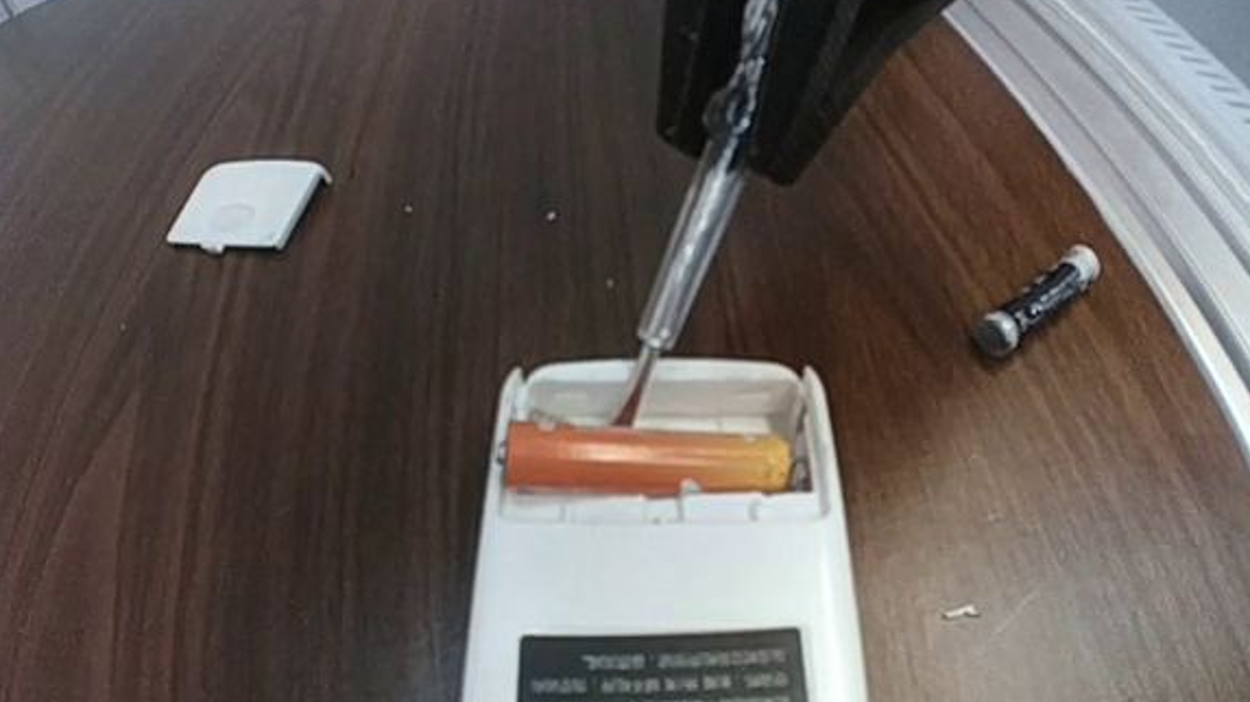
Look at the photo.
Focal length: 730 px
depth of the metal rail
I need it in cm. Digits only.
17.8

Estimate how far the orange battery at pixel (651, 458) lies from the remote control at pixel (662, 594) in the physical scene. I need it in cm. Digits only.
2.1

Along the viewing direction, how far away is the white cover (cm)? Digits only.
19.6

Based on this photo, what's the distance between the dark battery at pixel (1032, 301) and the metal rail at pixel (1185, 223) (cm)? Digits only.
8.3

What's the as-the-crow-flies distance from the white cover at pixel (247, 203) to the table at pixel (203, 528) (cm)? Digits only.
10.7

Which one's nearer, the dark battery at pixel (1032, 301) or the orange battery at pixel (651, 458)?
orange battery

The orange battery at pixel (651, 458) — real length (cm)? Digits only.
4.3

